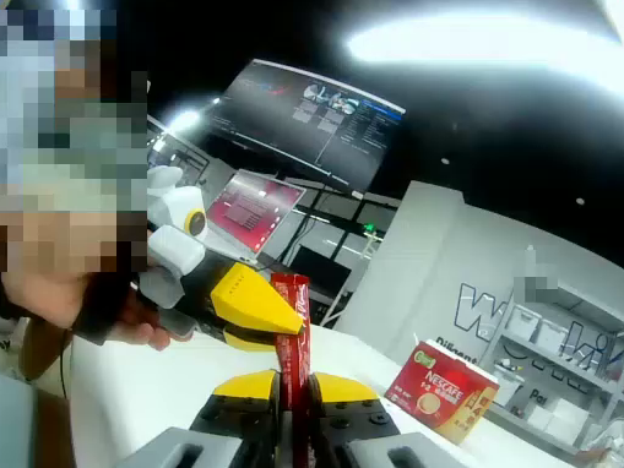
> Please tell me the depth of the spot at (329, 243) as seen from the camera. Measure in metres. Leave out the unit.
4.37
> the spot at (217, 229) or the spot at (499, 374) nearer to camera
spot at (217, 229)
> Is the spot at (385, 319) more remote from the camera than the spot at (369, 464)? Yes or no?
Yes
> Work out how far the spot at (434, 239) is from the camera's viewpoint. Measure in metres. Leave out the unit.
2.64
> Along the viewing direction, how far away is the spot at (450, 293)? Measure in metres. Leave out the unit.
2.48
